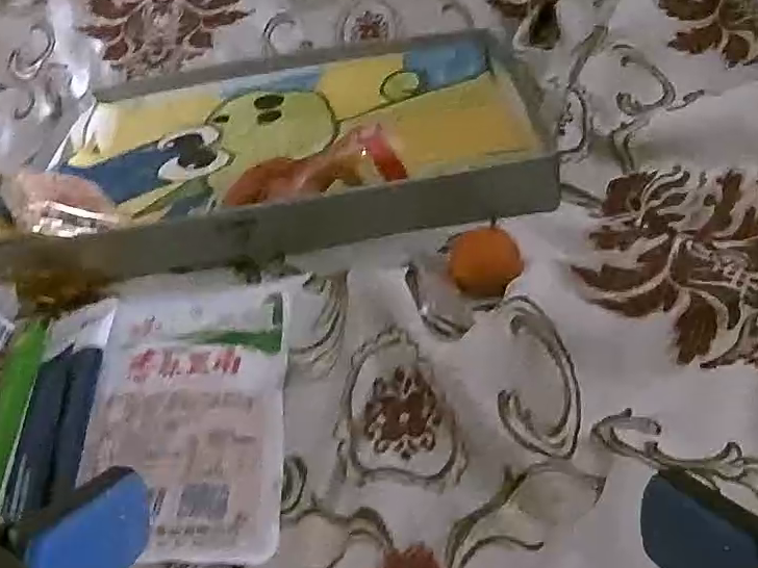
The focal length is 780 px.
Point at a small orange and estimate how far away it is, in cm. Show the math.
Location: (486, 258)
Edge pixels: (448, 272), (520, 254)
Size in pixels = sqrt((520 - 448)^2 + (272 - 254)^2) = 74 px
Real size: about 3.6 cm
Depth = focal length * real size / size in pixels = 780 * 3.6 / 74 = 37.9 cm
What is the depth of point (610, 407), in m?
0.311
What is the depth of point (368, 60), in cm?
63.0
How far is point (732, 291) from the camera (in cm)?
33.3
